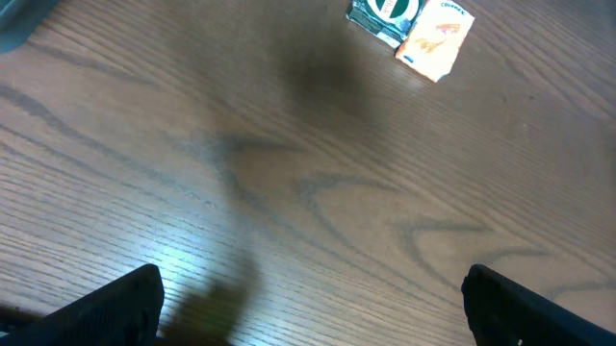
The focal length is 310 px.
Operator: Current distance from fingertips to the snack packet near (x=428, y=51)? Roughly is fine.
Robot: 0.28 m in a straight line.
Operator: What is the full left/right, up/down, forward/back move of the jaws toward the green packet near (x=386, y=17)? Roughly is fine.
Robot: Move 0.07 m to the right, 0.08 m up and 0.26 m forward.
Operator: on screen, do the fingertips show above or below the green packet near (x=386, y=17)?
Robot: The fingertips appear below the green packet near (x=386, y=17) in the shot.
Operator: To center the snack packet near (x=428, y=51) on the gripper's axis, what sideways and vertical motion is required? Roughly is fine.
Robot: The in-plane displacement from the gripper axis to the snack packet near (x=428, y=51) amounts to 0.11 m to the right and 0.05 m up.
